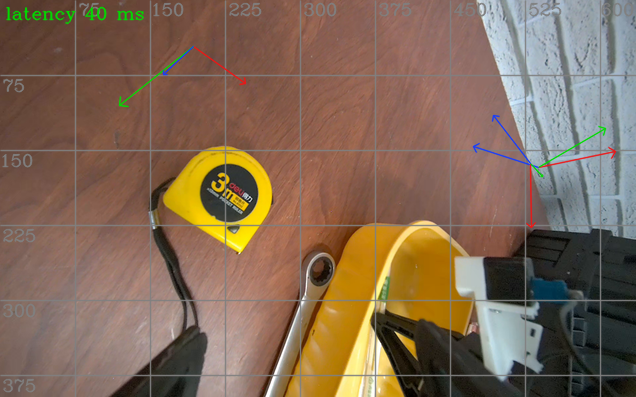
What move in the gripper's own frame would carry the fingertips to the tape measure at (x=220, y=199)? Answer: 5.8 centimeters to the left, then 2.7 centimeters up, then 6.1 centimeters forward
